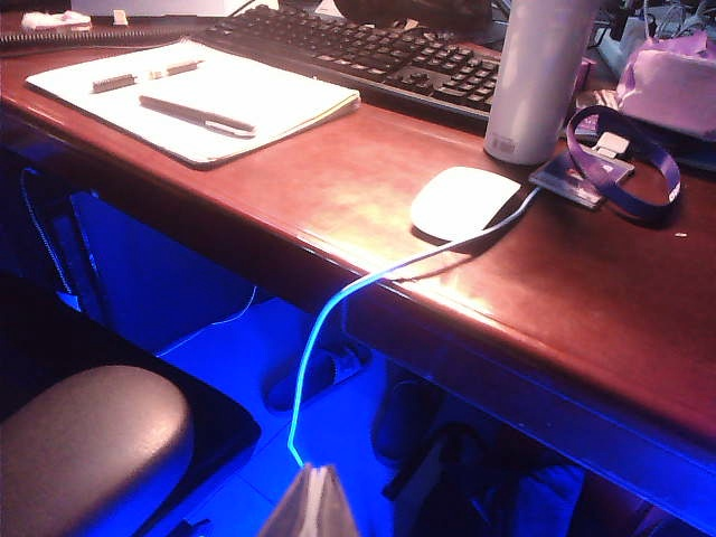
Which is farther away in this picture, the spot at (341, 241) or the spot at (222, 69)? The spot at (222, 69) is deeper.
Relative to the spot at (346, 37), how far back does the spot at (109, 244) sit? by 431 mm
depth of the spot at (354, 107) Roughly 559 mm.
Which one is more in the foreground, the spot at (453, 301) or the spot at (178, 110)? Pretty sure it's the spot at (453, 301).
